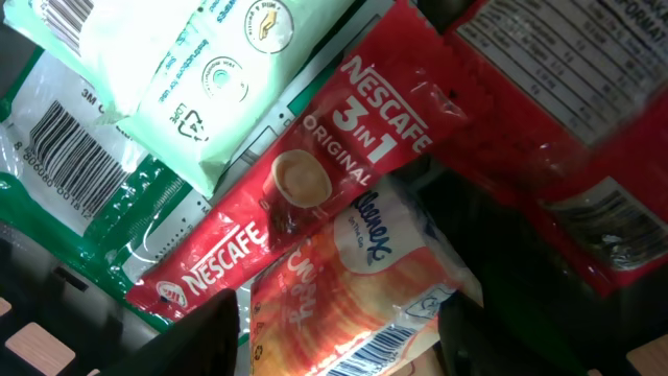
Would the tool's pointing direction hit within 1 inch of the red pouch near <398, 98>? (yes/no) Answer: No.
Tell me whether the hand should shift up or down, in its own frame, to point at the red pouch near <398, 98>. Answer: Up.
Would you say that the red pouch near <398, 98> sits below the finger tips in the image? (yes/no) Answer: No.
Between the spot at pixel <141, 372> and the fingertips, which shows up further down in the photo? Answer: The spot at pixel <141, 372>.
